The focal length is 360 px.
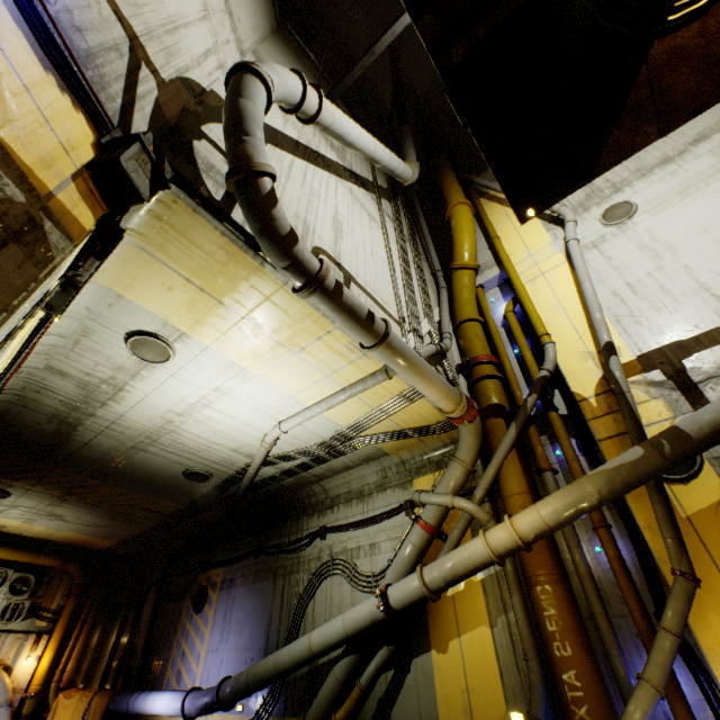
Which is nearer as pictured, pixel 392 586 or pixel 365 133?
pixel 392 586

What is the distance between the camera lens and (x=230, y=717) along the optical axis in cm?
934

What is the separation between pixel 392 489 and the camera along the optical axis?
9664 millimetres

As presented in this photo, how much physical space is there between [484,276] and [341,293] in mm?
7860

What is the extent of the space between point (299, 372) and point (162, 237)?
3.33 m

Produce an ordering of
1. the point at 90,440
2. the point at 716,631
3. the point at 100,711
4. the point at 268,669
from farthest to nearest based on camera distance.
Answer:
1. the point at 100,711
2. the point at 90,440
3. the point at 268,669
4. the point at 716,631

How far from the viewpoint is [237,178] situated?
14.3ft

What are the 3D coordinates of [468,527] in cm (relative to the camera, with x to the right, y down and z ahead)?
(229, 352, 759)

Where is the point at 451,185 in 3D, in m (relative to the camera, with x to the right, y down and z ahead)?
(3.32, -6.34, 13.05)

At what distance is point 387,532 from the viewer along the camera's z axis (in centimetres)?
909

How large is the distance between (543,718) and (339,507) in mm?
6234

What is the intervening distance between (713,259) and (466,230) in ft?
19.7

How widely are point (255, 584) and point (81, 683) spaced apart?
33.9 feet

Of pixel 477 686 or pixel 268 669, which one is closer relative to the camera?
pixel 477 686

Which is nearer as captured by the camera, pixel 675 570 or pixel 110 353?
pixel 675 570

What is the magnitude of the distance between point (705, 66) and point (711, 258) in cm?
443

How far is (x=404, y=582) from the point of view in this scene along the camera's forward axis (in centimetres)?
691

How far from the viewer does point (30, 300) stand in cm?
285

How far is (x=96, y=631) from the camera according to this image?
14.6 m

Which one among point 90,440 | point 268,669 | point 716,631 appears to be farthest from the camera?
point 90,440

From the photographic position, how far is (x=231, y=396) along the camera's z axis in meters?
7.78

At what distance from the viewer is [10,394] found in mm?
7566

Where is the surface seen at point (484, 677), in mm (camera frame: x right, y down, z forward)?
(2187, 5590, 6332)
